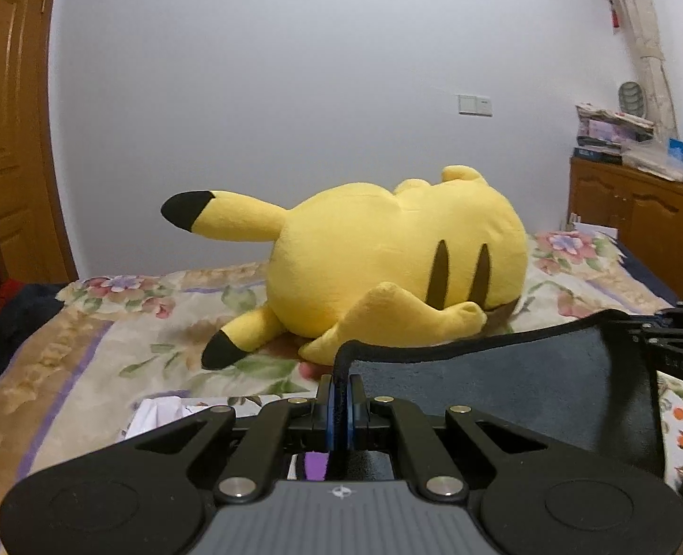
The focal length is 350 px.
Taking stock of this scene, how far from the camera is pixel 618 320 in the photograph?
21.3 cm

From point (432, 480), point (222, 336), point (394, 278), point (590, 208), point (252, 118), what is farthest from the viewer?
point (590, 208)

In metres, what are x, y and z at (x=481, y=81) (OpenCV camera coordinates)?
(0.632, -0.906, 1.336)

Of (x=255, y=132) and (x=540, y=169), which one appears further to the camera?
(x=540, y=169)

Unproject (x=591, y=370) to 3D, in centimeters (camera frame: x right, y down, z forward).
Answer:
(18.6, 6.6, 20.5)

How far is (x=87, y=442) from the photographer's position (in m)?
0.29

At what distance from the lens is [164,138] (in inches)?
50.58

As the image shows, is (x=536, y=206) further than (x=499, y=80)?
Yes

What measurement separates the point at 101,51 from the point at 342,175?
1.31 meters

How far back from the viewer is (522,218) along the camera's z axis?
1599 mm

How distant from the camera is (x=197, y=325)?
568mm

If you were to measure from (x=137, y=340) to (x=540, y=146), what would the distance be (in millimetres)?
1803

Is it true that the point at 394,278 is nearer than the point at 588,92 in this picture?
Yes

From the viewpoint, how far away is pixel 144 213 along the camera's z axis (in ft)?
4.55

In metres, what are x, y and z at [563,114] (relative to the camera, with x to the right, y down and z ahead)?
(1.133, -0.861, 1.403)

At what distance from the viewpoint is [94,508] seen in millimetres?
41

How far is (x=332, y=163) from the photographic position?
4.671 ft

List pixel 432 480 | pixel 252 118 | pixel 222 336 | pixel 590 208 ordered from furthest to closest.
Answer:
pixel 590 208, pixel 252 118, pixel 222 336, pixel 432 480

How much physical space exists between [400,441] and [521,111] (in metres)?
1.78

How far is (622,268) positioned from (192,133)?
158.1 centimetres

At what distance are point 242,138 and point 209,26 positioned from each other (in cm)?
55.6

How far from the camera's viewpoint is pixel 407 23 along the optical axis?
121.8 centimetres

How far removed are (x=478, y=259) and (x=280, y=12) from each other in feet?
4.50
